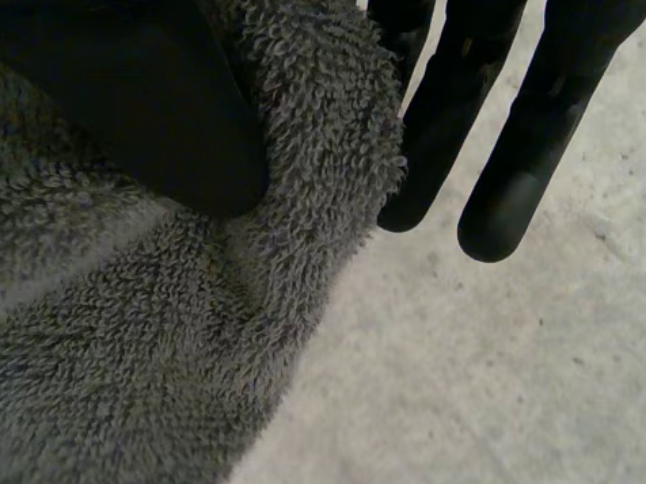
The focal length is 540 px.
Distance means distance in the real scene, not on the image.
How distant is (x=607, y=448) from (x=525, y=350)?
0.131 meters

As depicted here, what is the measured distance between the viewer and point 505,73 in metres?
0.678

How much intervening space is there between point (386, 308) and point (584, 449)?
26.8 cm

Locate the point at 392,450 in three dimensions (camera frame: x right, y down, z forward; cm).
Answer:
(8.2, 24.6, 62.6)

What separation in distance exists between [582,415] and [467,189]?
0.954 ft

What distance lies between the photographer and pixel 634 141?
626 mm

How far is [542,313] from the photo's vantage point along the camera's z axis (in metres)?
0.616

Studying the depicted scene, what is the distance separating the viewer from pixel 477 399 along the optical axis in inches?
24.21

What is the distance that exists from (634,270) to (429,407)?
0.925 ft

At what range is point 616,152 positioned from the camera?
0.629 m

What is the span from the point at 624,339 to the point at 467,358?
0.570ft

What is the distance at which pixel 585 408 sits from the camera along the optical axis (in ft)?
1.925

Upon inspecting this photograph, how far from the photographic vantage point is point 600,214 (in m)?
0.620

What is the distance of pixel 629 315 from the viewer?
0.594 meters

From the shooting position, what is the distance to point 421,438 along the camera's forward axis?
0.621m

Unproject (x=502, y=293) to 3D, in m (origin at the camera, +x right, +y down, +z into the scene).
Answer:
(0.213, 0.061, 0.630)

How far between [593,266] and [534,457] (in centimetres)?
22.7

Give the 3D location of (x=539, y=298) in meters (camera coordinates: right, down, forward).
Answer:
(0.252, 0.066, 0.619)
